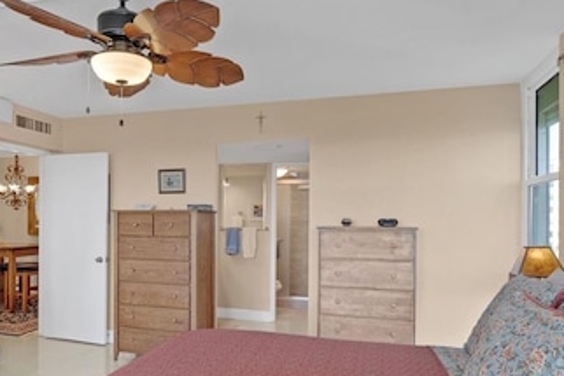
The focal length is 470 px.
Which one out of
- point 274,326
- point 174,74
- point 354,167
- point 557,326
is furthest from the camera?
point 274,326

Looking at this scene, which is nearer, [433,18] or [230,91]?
[433,18]

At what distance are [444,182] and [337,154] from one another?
928mm

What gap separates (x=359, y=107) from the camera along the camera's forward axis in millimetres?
4399

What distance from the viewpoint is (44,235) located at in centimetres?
468

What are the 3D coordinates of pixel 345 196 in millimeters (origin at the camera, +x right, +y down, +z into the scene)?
(546, 98, 4359)

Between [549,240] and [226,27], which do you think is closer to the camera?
[226,27]

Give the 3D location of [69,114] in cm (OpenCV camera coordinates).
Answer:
(-228, -78, 476)

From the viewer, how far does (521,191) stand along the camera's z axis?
4.09m

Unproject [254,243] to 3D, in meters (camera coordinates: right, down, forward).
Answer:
(-0.39, 0.75, 6.04)

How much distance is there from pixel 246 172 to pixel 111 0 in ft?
13.0

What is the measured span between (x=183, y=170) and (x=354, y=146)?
168 cm

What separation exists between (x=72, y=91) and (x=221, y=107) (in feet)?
4.62

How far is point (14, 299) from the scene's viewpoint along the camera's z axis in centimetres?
602

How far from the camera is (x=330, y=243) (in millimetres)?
4118

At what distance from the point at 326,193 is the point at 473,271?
1387 millimetres

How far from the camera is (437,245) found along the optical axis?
4.17m

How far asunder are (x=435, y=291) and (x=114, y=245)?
2.90 meters

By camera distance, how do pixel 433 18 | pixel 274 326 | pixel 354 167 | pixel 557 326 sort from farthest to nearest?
1. pixel 274 326
2. pixel 354 167
3. pixel 433 18
4. pixel 557 326

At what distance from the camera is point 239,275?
20.0 feet

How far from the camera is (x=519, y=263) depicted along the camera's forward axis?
2.93 meters

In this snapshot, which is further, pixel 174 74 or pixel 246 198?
pixel 246 198

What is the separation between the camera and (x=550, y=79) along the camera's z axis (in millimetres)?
3654
